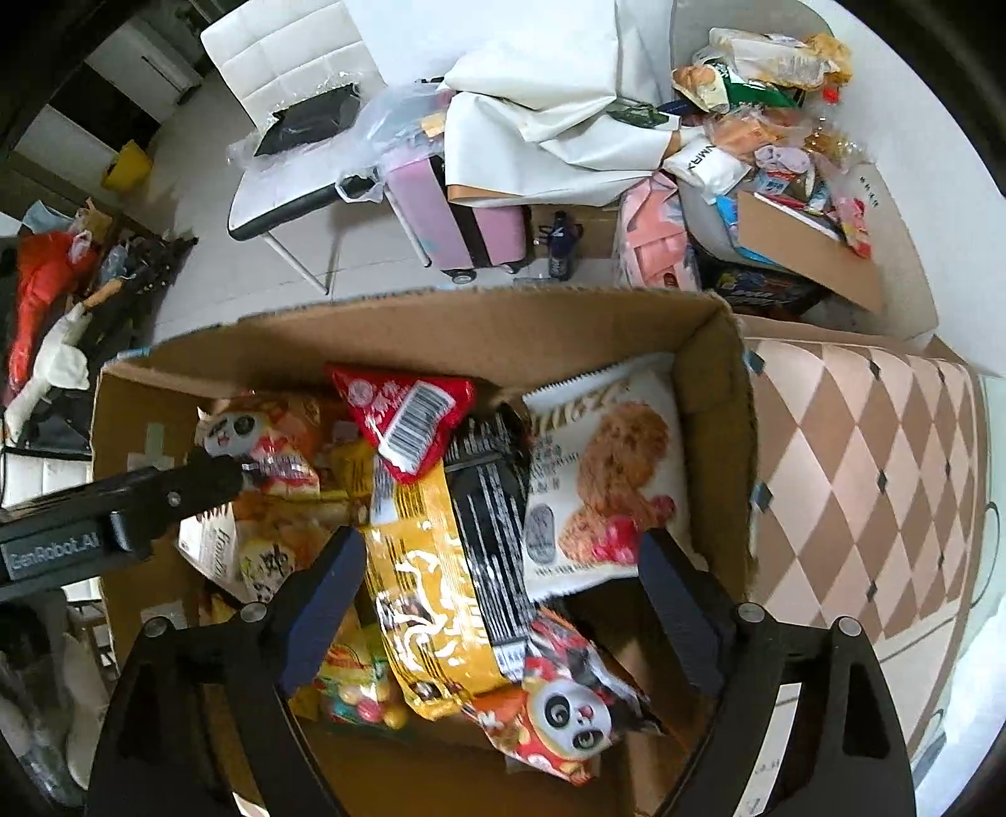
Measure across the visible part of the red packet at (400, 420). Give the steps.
Actual size ≈ 4.5 cm
Opposite edges: (395, 479), (404, 374)
Size in the image = √((404 − 395)² + (479 − 374)²) = 105 px
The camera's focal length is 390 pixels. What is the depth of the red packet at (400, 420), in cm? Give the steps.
Distance = focal length × actual size ÷ size in the image = 390 × 4.5 ÷ 105 = 16.7 cm
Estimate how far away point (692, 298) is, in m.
0.092
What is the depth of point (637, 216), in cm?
55.9
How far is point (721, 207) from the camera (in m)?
0.453
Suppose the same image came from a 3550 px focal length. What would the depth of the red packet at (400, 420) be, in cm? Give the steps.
Distance = focal length × actual size ÷ size in the image = 3550 × 4.5 ÷ 105 = 152.1 cm
